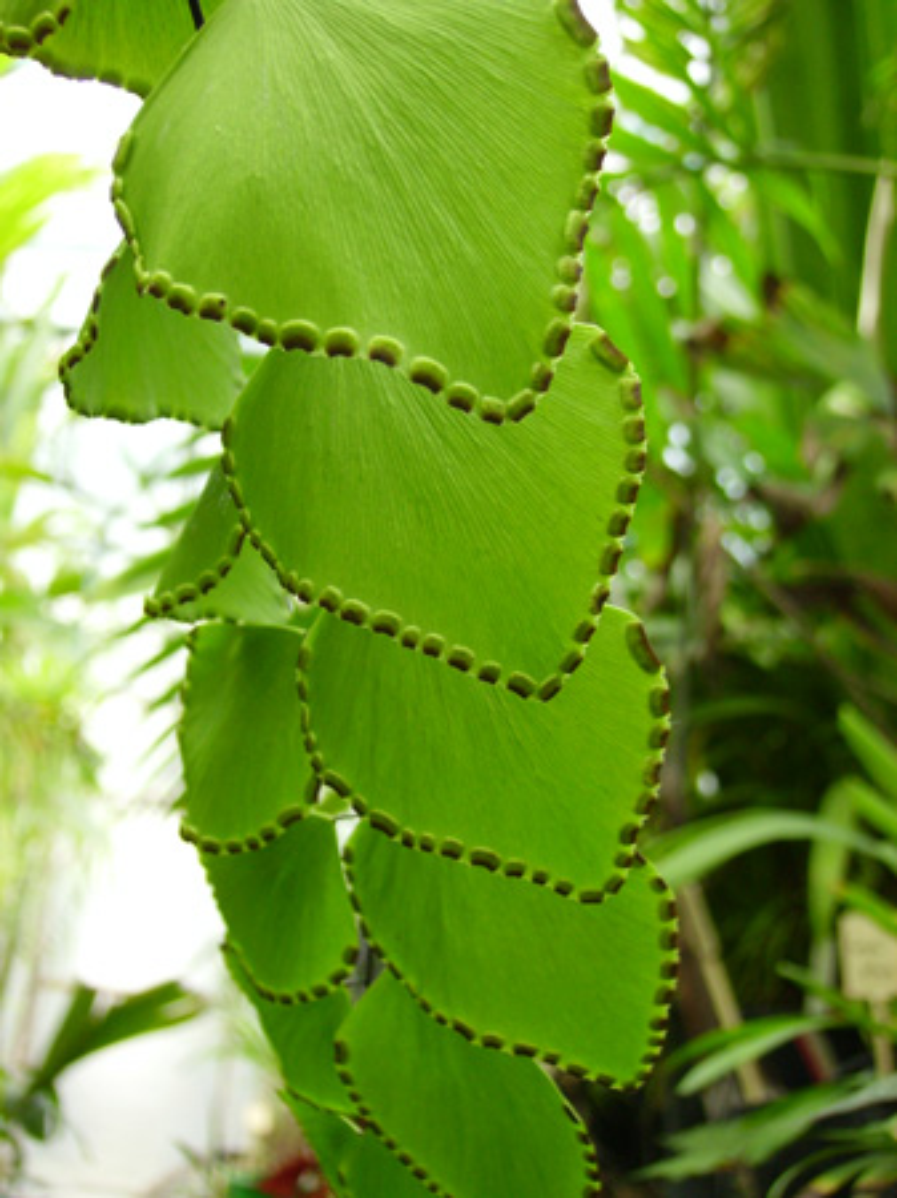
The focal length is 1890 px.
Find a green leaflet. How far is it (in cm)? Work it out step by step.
Location: (443, 507)
Endpoints: (224, 453), (618, 544)
Size in pixels = sqrt((618 - 224)^2 + (544 - 453)^2) = 404 px
Physical size ≈ 5.5 cm
Depth = focal length * physical size / size in pixels = 1890 * 5.5 / 404 = 25.7 cm
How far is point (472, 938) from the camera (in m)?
0.302
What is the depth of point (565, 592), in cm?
25.5
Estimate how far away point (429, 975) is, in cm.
30.3
